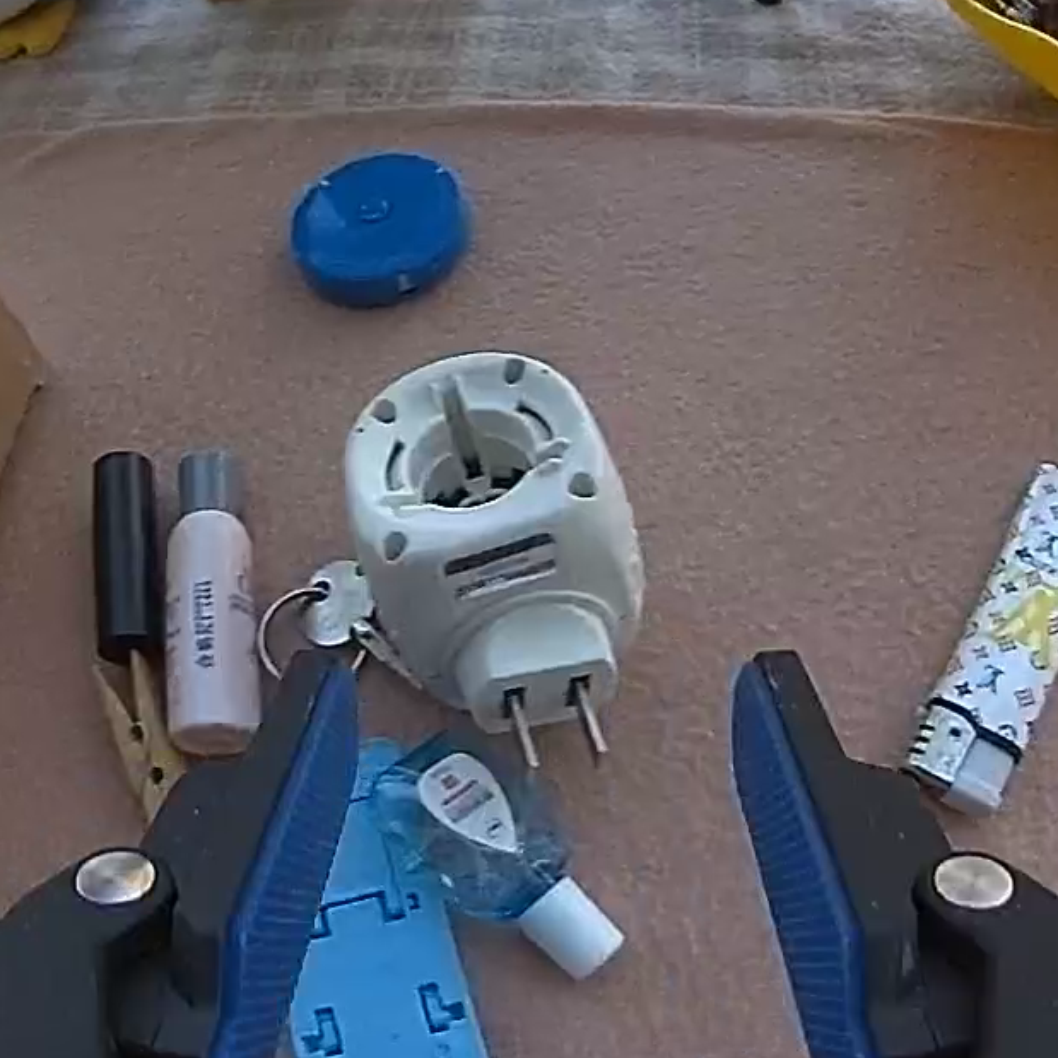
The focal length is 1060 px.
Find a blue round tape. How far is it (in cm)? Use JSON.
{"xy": [380, 229], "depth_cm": 28.1}
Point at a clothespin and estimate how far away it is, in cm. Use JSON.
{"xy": [137, 734], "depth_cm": 21.1}
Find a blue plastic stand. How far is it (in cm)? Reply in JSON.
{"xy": [385, 1016], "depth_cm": 17.6}
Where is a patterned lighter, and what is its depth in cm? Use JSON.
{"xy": [1017, 631], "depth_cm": 20.2}
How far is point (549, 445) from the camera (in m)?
0.20
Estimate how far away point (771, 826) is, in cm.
9.6
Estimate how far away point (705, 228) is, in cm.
28.7
